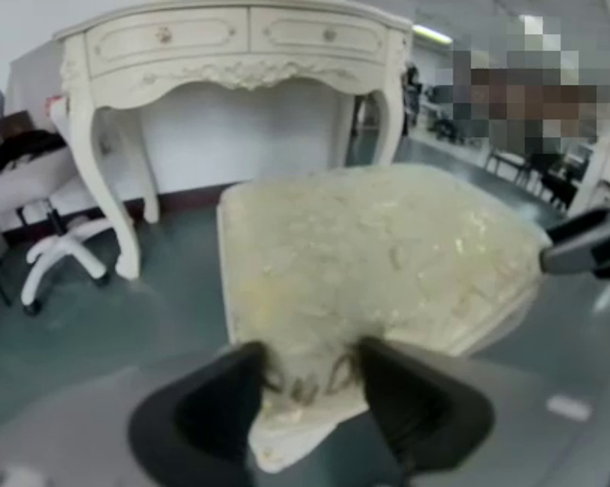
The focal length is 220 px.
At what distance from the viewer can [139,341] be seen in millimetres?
484

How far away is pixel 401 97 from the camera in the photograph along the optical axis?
0.60 m

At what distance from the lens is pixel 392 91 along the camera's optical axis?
0.58 metres

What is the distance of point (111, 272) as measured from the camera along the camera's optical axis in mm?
656

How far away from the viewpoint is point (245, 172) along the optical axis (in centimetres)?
101.9

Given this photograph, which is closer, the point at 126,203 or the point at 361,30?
the point at 361,30

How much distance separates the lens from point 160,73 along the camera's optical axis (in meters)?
0.39

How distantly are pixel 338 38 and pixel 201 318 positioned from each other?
82.2 centimetres

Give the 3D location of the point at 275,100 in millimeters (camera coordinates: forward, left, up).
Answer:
(868, 127, 615)

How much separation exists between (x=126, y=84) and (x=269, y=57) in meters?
0.35

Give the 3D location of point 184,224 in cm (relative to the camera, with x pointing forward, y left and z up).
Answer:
(90.5, 51.8, 7.8)

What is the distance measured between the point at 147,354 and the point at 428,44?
537.0 centimetres

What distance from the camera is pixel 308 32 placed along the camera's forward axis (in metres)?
0.43

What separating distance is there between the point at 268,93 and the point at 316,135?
0.967ft

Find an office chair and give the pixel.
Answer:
[26, 185]

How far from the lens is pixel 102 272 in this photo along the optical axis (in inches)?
23.04

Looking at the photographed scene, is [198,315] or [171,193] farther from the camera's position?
[171,193]

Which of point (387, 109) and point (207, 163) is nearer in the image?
point (387, 109)
